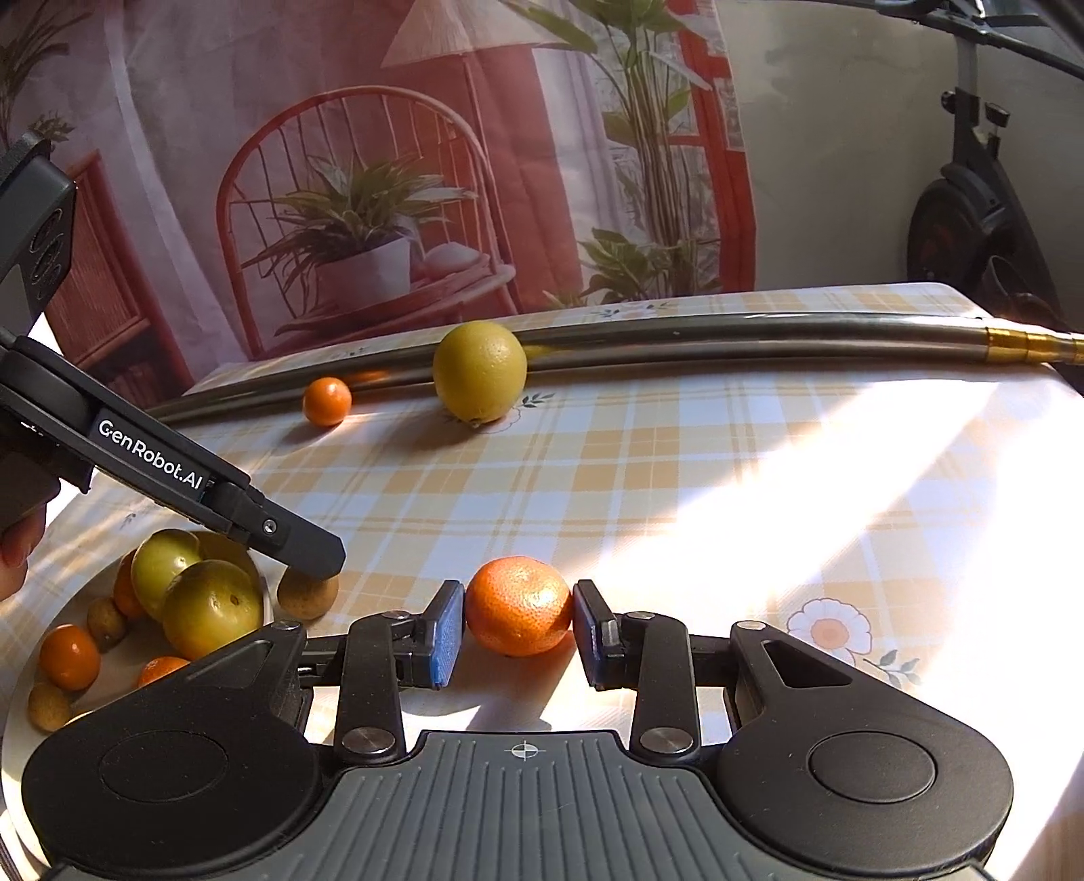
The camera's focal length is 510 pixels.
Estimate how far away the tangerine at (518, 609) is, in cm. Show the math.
True size ≈ 3.0 cm
Endpoints: (518, 556), (518, 657)
Apparent size = 657 - 556 = 101 px
Distance = focal length × true size / apparent size = 510 × 3.0 / 101 = 15.1 cm
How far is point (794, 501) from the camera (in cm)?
19.0
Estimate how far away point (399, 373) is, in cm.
35.2
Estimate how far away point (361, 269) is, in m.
0.67
